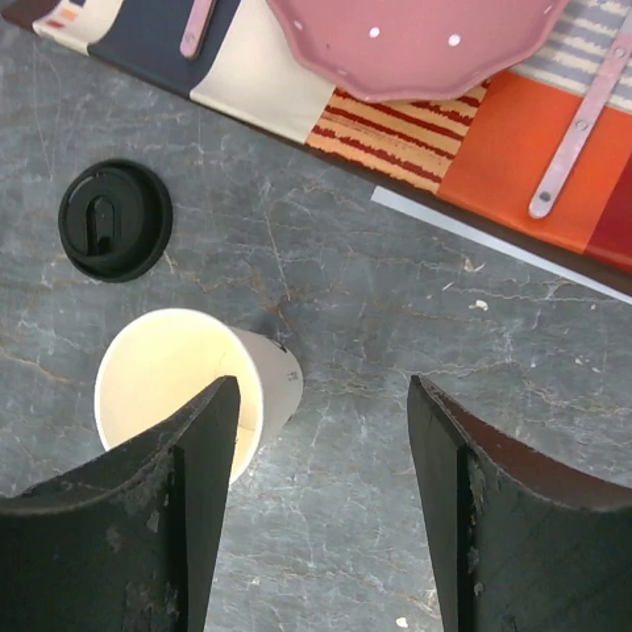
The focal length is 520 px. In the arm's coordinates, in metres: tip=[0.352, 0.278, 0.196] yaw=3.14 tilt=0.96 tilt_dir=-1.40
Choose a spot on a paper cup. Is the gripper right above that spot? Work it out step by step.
Paper cup: at (169, 354)
Going straight down, the gripper lands at: (393, 371)
Gap right in the picture ≈ -0.108 m
Gap up in the picture ≈ 0.011 m
Picture right, in the arm's axes = (cos(yaw), sin(yaw)) = (cos(3.14), sin(3.14)) = (-1.000, 0.002)
Picture up, in the arm's axes = (-sin(yaw), cos(yaw)) = (-0.002, -1.000)
Move = gap right · picture right + gap up · picture up = -0.108 · (-1.000, 0.002) + 0.011 · (-0.002, -1.000) = (0.108, -0.011) m
Target = tip + move = (0.352, 0.278) + (0.108, -0.011) = (0.460, 0.267) m
Distance to move = √(0.108² + (-0.011)²) = 0.109 m
Lined up (within 0.02 m)? 0.109 ≥ 0.02, so no
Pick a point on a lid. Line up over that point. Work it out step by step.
Lid: at (116, 216)
Going straight down, the gripper lands at: (393, 371)
Gap right in the picture ≈ -0.187 m
Gap up in the picture ≈ 0.108 m
Picture right, in the arm's axes = (cos(yaw), sin(yaw)) = (cos(3.14), sin(3.14)) = (-1.000, 0.002)
Picture up, in the arm's axes = (-sin(yaw), cos(yaw)) = (-0.002, -1.000)
Move = gap right · picture right + gap up · picture up = -0.187 · (-1.000, 0.002) + 0.108 · (-0.002, -1.000) = (0.187, -0.108) m
Target = tip + move = (0.352, 0.278) + (0.187, -0.108) = (0.539, 0.170) m
Distance to move = √(0.187² + (-0.108)²) = 0.216 m
Lined up before the move (within 0.02 m)? 0.216 ≥ 0.02, so no
